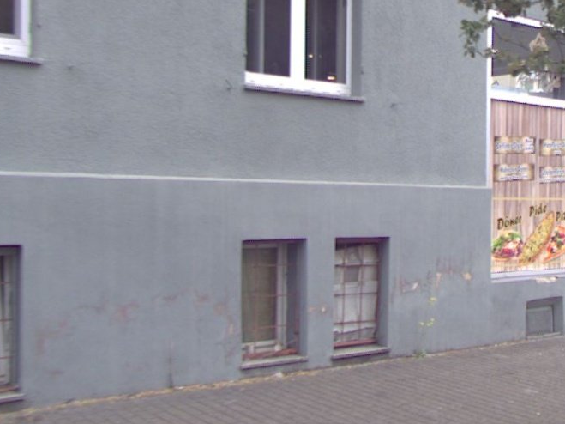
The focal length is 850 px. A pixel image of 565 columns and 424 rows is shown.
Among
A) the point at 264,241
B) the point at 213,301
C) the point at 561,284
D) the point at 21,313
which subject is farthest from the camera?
the point at 561,284

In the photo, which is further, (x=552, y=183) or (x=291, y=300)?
(x=552, y=183)

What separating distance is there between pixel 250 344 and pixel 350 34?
288 cm

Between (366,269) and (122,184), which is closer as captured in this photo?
(122,184)

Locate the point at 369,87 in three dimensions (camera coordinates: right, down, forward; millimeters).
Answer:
(810, -1097, 7824)

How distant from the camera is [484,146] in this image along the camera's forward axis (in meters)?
8.72

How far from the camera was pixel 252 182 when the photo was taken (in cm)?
704

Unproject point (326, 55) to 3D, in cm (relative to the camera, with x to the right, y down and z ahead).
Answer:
(44, -146, 826)

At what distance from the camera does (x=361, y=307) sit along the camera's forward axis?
7.88 m

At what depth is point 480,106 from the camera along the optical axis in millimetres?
8683

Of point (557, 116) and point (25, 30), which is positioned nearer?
point (25, 30)

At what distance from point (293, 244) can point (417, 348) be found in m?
1.63

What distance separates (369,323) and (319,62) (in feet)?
8.17

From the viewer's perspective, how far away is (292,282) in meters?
7.55

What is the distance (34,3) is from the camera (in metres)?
6.16

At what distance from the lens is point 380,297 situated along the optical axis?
796 centimetres

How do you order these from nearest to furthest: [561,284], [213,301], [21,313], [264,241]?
[21,313] < [213,301] < [264,241] < [561,284]

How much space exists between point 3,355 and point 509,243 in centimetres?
530

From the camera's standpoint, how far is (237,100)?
7031 millimetres

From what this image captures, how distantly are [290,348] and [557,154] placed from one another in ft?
13.6

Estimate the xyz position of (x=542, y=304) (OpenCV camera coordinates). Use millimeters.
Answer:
(2907, 991, 9276)

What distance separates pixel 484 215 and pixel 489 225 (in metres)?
0.12

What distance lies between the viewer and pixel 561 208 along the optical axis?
31.2 feet
